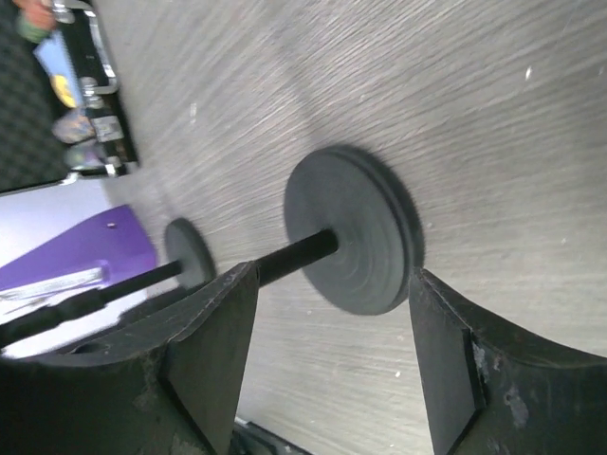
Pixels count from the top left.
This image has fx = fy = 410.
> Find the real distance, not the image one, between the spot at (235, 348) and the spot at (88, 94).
about 19.0 in
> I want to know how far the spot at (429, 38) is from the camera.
about 7.4 in
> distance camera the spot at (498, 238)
about 7.6 in
